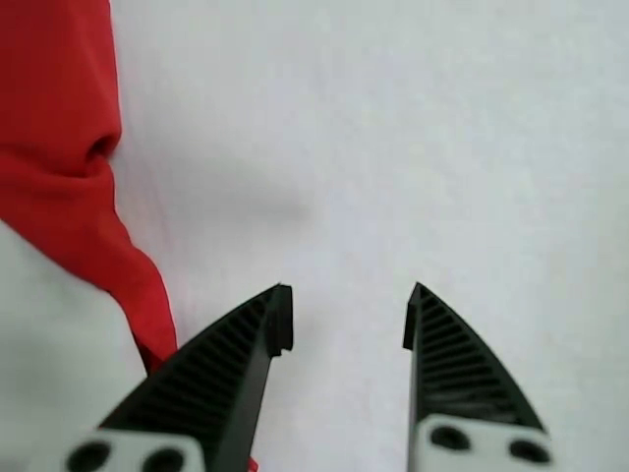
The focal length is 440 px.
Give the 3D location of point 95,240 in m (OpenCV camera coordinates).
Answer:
(-0.067, 0.001, 0.136)

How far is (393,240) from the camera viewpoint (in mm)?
167

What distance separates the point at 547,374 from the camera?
0.176 m

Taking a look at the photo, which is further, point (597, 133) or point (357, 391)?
point (357, 391)

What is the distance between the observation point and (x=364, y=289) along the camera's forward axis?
0.172 m

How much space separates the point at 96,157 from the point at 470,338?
4.83 inches

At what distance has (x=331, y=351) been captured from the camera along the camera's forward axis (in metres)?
0.178

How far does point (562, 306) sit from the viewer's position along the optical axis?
6.70 inches

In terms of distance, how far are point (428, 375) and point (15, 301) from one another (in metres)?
0.115

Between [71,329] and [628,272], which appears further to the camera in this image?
[628,272]

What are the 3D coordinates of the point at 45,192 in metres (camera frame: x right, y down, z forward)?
(-0.076, -0.012, 0.127)

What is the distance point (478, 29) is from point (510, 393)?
0.120m

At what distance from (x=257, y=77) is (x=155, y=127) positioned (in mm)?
41

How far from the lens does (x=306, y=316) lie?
0.175 meters

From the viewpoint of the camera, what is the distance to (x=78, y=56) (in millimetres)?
133

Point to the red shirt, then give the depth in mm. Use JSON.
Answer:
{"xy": [69, 177], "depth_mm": 131}

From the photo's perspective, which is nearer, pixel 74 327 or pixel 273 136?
pixel 74 327

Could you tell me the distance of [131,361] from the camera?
14.7 cm
